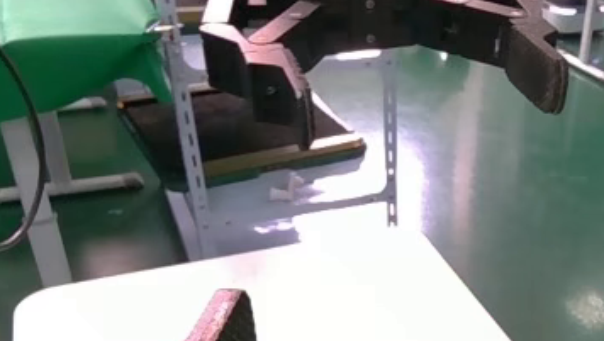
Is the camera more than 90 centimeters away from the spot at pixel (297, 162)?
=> yes
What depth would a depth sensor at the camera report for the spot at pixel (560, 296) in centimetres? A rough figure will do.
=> 216
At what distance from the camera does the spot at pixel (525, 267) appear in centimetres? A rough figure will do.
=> 232
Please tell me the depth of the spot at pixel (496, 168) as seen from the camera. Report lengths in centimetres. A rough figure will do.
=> 297
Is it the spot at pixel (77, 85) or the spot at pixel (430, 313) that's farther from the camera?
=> spot at pixel (77, 85)
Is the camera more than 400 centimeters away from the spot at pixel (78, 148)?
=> no
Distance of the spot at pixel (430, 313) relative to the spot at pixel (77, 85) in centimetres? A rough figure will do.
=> 79
